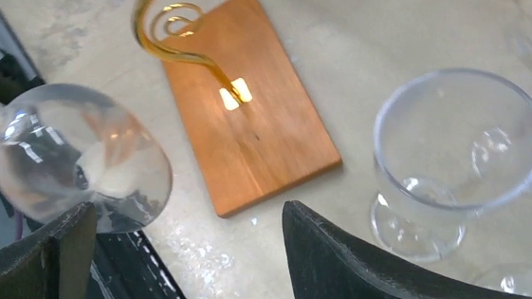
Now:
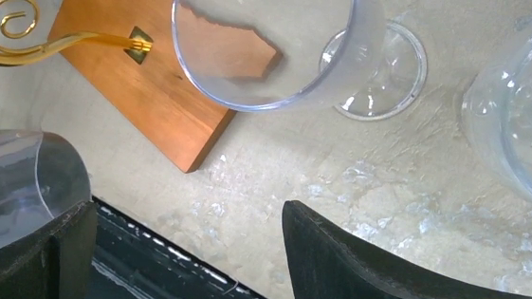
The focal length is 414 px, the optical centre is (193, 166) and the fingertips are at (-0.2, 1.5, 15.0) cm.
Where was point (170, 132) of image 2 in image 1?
[224, 176]
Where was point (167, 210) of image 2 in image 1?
[178, 238]
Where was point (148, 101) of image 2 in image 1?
[218, 140]
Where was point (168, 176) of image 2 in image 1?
[196, 209]
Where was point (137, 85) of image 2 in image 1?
[216, 123]
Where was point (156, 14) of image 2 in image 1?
[264, 79]
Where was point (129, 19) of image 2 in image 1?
[238, 69]
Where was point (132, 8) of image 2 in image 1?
[246, 62]
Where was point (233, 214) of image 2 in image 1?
[237, 272]
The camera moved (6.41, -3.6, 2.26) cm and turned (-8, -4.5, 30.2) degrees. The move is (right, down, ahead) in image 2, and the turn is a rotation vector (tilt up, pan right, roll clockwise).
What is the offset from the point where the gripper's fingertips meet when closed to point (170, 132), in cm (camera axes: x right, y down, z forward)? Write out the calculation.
Same point in image 1: (224, 176)
Lens distortion: small
With the camera's turn undone = (224, 176) rotated by (8, 4.5, -30.2) degrees = (242, 95)
Shift in x = 242 - 170 = 72 px
Pixels from centre = 242 - 193 = 49 px
Depth = (focal length * move right - pixels from centre * move ahead) / shift = (414 * 6.41 - 49 * 2.26) / 72 = (2653.74 - 110.74) / 72 = 2543 / 72 = 35.3 cm
Right of the camera = (x - centre x) * depth / focal length = (170 - 193) * 35.3 / 414 = -2.0 cm
Down from the camera = (y - centre y) * depth / focal length = (132 - 166) * 35.3 / 414 = -2.9 cm
From the fingertips = (right, down, depth) - fingertips = (-2.0, -2.9, 35.3) - (-0.2, 1.5, 15.0) = (-1.8, -4.4, 20.3) cm
Would the fingertips close on that exact spot? no
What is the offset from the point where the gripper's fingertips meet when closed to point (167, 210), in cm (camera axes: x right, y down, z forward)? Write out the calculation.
Same point in image 1: (178, 238)
Lens distortion: small
With the camera's turn undone = (178, 238) rotated by (8, 4.5, -30.2) degrees = (232, 172)
Shift in x = 232 - 167 = 65 px
Pixels from centre = 232 - 193 = 39 px
Depth = (focal length * move right - pixels from centre * move ahead) / shift = (414 * 6.41 - 39 * 2.26) / 65 = (2653.74 - 88.14) / 65 = 2565.6 / 65 = 39.5 cm
Right of the camera = (x - centre x) * depth / focal length = (167 - 193) * 39.5 / 414 = -2.5 cm
Down from the camera = (y - centre y) * depth / focal length = (210 - 166) * 39.5 / 414 = 4.2 cm
From the fingertips = (right, down, depth) - fingertips = (-2.5, 4.2, 39.5) - (-0.2, 1.5, 15.0) = (-2.3, 2.7, 24.5) cm
Would the fingertips close on that exact spot? no
